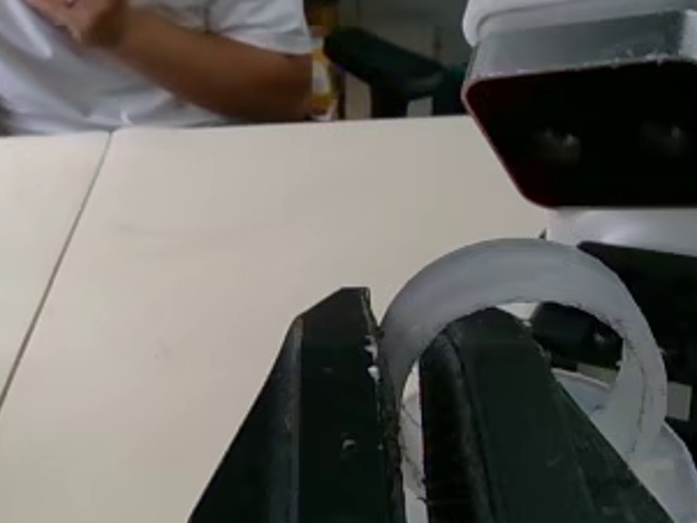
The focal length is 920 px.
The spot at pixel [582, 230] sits 0.182 meters from the camera.
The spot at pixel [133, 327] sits 0.501 meters from the camera.
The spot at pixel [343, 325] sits 0.086 meters from the camera.
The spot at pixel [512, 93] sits 0.151 meters from the camera.
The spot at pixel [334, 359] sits 0.081 meters from the camera.
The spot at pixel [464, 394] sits 0.076 meters from the camera.
